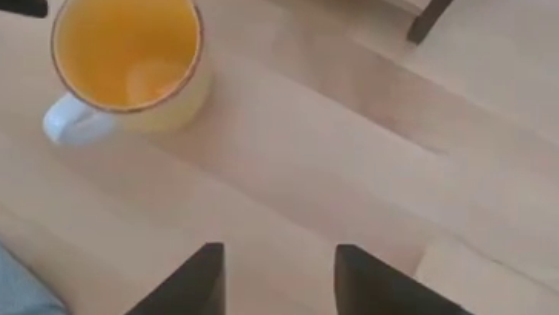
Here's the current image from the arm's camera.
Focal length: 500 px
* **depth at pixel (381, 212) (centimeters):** 36.2
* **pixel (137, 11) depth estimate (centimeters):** 31.9
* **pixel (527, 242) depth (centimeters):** 36.0
